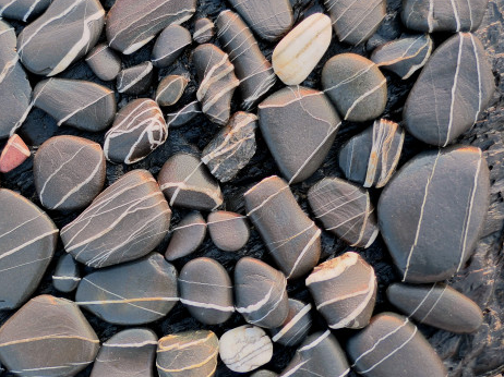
> how wide the disc shaped pebble @ column 434, row 213 is in cm? A rough figure will do.
8 cm
> Give me the range from the camera to the disc shaped pebble @ column 434, row 213. Give it in cm. A rough figure will do.
65 cm
